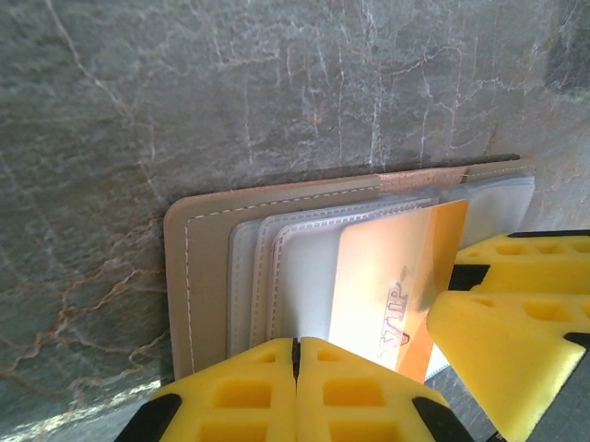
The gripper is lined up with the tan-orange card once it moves 3 centimetres right and 1 centimetre up.
